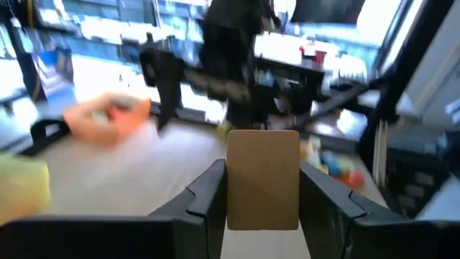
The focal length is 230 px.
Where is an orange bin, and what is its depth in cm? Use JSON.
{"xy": [120, 108], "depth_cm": 64.9}
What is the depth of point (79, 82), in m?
2.829
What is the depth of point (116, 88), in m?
0.646
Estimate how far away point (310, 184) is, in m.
0.081
